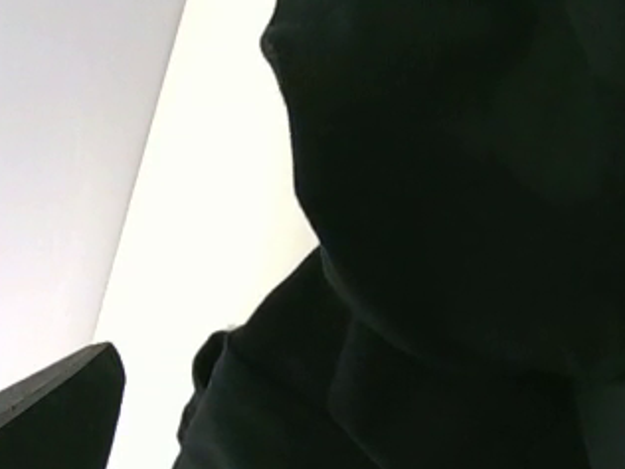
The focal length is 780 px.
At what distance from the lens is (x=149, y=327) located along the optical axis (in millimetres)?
313

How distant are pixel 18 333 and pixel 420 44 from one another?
263 mm

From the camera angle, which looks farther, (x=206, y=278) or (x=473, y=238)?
(x=206, y=278)

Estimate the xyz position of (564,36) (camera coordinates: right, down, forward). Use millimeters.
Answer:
(35, -27, 107)

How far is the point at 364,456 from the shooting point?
14.4 cm

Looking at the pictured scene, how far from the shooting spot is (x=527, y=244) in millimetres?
115

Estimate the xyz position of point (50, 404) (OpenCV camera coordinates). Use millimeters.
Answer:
(-40, 26, 118)

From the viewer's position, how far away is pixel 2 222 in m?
0.282

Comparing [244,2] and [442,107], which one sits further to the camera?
[244,2]

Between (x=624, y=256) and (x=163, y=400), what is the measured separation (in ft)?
0.779

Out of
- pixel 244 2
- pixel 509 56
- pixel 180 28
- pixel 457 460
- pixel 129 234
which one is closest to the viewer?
pixel 509 56

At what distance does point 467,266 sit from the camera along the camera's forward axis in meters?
0.121

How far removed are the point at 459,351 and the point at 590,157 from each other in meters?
0.038

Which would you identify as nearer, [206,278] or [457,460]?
[457,460]

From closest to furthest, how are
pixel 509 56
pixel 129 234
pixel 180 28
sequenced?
pixel 509 56, pixel 180 28, pixel 129 234

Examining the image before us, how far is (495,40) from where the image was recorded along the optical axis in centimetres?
11.1

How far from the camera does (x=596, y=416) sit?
0.125 meters

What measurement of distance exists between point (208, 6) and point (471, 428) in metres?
0.171

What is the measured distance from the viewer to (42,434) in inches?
4.54

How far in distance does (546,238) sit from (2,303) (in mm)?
253

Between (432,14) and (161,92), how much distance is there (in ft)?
0.603

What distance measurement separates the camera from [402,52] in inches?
4.53

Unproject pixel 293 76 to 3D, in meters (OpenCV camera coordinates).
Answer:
(-0.003, -0.024, 0.122)
